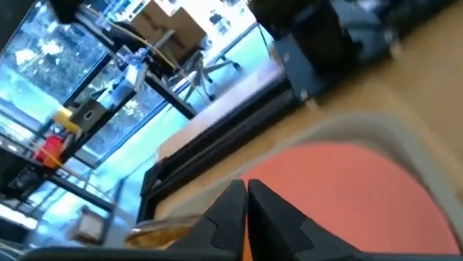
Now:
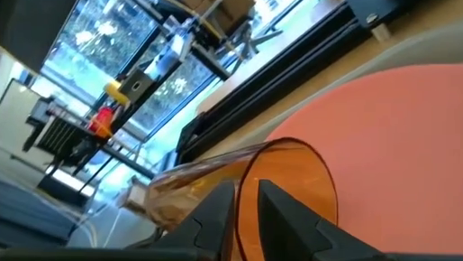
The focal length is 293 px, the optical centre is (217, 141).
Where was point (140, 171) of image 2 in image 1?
[92, 200]
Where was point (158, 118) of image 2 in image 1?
[111, 142]
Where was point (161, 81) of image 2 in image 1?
[115, 110]
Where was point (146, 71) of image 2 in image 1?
[99, 100]
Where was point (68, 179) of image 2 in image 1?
[9, 213]
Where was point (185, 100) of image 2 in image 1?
[139, 124]
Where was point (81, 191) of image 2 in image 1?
[23, 224]
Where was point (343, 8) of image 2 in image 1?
[283, 79]
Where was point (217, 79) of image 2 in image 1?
[170, 105]
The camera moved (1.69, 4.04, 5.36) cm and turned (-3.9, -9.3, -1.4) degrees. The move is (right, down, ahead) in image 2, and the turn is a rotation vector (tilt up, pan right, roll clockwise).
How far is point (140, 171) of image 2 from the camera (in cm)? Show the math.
In image 1: (92, 200)
Lens distortion: small
Corrected for the turn = (92, 200) rotated by (3.9, 9.3, 1.4) degrees = (145, 175)
Parallax in x = 145 - 140 = 5 px, too small to triangulate
Depth by eye ≈ 270.0 cm
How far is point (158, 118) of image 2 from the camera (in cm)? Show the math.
In image 1: (111, 142)
Lens distortion: small
Corrected for the turn = (111, 142) rotated by (3.9, 9.3, 1.4) degrees = (162, 120)
Parallax in x = 162 - 158 = 4 px, too small to triangulate
Depth by eye ≈ 353.0 cm
